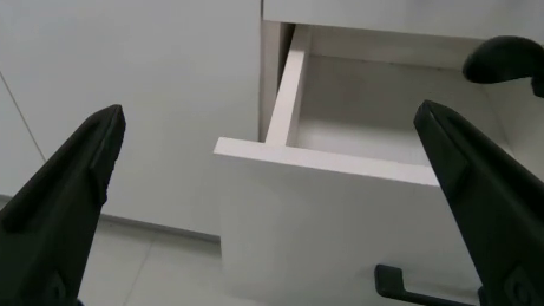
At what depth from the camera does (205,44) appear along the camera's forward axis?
45.1 cm

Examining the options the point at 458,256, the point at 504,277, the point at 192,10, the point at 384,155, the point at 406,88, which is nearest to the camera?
the point at 504,277

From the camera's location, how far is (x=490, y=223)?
98 mm

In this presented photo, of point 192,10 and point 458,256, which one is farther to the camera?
point 192,10

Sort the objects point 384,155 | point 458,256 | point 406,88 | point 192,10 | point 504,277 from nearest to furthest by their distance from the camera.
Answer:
point 504,277, point 458,256, point 192,10, point 384,155, point 406,88

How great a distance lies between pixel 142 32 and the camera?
45.2 cm

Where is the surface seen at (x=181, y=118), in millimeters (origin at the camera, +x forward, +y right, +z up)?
(534, -130, 48)

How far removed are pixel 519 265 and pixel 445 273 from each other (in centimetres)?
26.2

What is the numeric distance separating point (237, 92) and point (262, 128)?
65mm

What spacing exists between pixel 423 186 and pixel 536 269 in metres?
0.192

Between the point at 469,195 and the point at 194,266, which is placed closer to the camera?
the point at 469,195

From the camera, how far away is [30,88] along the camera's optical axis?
53.9 cm

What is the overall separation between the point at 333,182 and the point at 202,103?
11.17 inches

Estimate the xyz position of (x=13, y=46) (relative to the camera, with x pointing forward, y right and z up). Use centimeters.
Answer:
(49.3, -35.4, 14.5)

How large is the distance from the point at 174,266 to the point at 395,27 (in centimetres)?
58.1

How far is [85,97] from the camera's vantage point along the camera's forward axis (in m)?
0.535

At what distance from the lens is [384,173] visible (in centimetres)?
27.1

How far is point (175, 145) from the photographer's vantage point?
0.571m

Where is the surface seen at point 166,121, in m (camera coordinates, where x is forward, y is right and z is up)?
(0.541, -0.152, 0.046)

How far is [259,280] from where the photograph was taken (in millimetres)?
387

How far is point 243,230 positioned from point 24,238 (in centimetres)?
26.8

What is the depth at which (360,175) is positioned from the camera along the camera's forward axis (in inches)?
10.64
